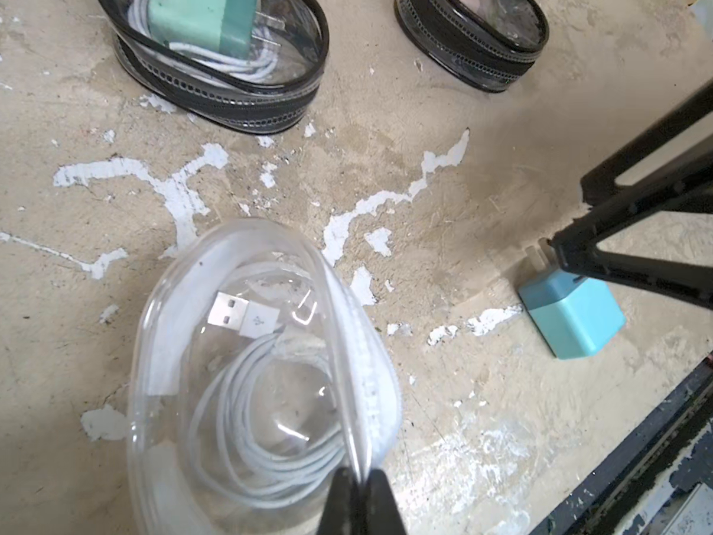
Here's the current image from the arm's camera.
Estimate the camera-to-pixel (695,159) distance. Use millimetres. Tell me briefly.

About 119 mm from the camera.

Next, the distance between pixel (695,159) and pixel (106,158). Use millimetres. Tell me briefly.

approx 222 mm

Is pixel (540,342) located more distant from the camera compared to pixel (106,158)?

yep

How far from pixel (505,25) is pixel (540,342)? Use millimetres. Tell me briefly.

Somewhere around 193 mm.

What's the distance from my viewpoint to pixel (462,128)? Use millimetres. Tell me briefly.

About 264 mm.

